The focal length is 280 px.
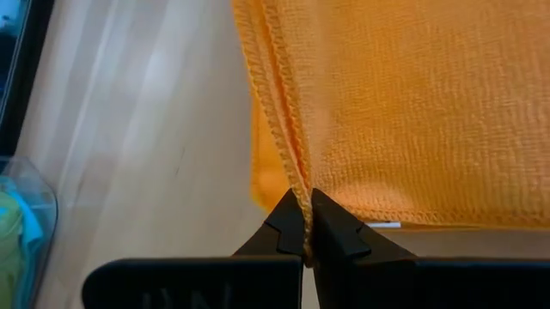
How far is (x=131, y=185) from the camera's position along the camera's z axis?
0.22 m

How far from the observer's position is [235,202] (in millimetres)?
166

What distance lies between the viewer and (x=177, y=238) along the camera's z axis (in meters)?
0.19

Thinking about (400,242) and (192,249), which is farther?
(192,249)

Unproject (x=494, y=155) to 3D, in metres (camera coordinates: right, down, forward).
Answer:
(0.081, -0.001, 0.103)

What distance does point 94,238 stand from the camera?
0.800 feet

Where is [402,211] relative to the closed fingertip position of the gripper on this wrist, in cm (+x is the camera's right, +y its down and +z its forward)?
(4.2, 0.4, 0.6)

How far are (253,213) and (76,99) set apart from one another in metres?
0.25

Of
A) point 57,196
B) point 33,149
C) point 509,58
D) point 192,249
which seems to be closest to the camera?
point 509,58

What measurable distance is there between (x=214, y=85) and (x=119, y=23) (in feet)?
0.49

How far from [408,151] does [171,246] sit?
0.16m

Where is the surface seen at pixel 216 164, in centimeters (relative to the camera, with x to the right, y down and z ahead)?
(-3.8, 0.5, 17.7)

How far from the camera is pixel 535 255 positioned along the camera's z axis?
98mm

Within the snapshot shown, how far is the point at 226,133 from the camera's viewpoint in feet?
0.58

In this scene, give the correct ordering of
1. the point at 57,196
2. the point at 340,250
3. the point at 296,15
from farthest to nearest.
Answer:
the point at 57,196
the point at 296,15
the point at 340,250

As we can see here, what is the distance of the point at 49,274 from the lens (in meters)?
0.28

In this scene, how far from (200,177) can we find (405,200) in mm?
124

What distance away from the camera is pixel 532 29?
0.10 metres

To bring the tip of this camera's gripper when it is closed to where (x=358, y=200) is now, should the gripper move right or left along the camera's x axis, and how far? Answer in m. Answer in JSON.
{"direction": "right", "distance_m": 0.026}

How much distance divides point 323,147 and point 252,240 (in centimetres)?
7.5

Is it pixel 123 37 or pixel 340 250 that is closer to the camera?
pixel 340 250

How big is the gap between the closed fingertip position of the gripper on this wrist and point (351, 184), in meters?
0.03

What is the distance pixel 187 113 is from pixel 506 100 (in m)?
0.18

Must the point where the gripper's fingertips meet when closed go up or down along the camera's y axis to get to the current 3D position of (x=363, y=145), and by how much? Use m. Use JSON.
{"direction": "up", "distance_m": 0.024}

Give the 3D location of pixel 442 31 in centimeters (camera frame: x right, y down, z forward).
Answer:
(7.0, -5.4, 11.8)

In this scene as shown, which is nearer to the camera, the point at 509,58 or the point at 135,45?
the point at 509,58

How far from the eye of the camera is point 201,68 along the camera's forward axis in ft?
0.64
